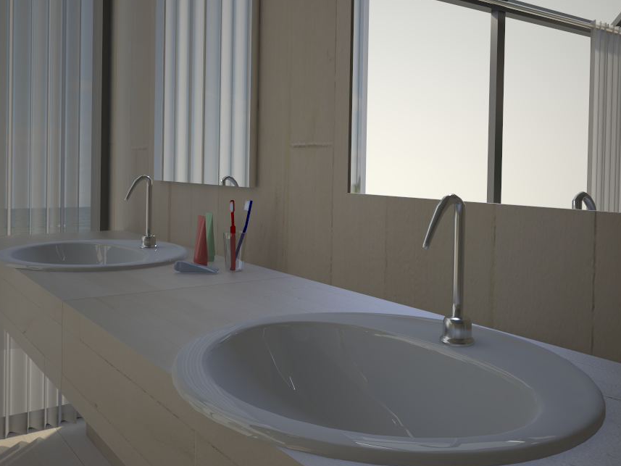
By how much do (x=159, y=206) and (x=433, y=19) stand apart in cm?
135

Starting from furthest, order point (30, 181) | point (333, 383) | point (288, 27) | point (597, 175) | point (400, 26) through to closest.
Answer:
1. point (30, 181)
2. point (288, 27)
3. point (400, 26)
4. point (333, 383)
5. point (597, 175)

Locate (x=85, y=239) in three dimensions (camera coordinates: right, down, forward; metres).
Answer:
(-0.76, 0.02, 2.20)

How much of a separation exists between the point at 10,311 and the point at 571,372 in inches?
53.8

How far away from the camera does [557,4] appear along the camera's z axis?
936 mm

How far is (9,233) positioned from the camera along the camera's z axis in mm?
2388

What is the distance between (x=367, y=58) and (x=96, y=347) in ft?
2.47

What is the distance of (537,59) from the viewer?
0.97m

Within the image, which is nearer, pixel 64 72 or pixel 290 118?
pixel 290 118

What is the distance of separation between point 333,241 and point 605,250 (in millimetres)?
636

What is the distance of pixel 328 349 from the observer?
1.05 m

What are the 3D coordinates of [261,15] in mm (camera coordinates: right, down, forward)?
(-129, -564, 1629)

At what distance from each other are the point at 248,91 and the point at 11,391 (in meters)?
1.57

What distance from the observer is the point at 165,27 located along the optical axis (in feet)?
6.82

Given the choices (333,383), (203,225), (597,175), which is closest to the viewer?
(597,175)

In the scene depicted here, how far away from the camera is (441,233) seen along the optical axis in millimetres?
1154

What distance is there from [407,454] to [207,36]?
4.96 feet

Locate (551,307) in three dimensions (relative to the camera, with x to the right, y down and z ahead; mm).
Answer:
(366, 113, 978)

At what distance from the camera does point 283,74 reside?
1.55 meters

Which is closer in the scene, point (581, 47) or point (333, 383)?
point (581, 47)

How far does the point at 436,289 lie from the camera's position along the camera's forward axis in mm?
1172

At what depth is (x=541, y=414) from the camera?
26.7 inches
